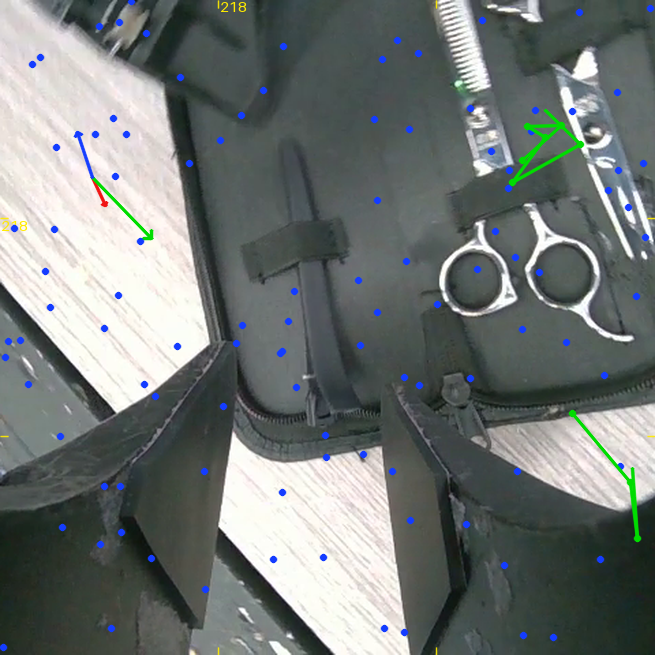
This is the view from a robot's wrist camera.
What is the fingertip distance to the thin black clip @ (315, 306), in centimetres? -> 10
